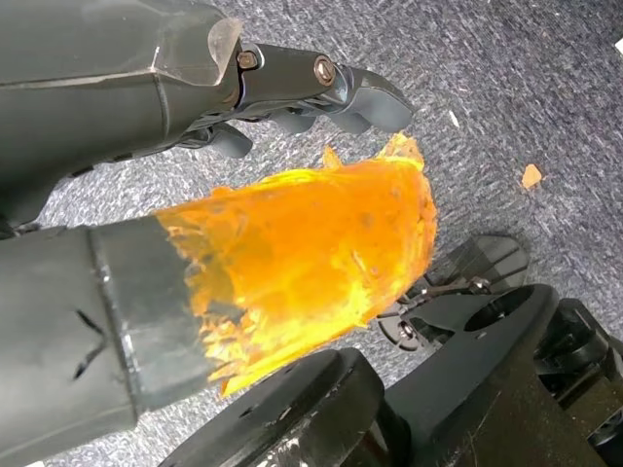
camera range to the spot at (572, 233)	54.0 centimeters
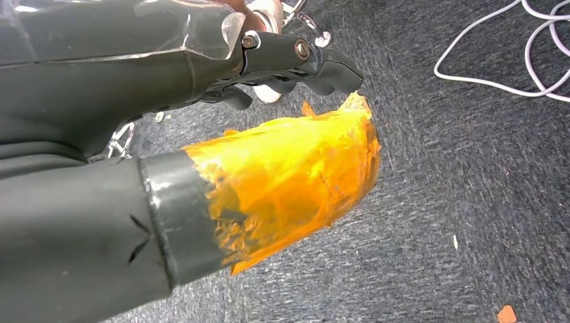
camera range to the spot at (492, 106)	53.1 centimeters
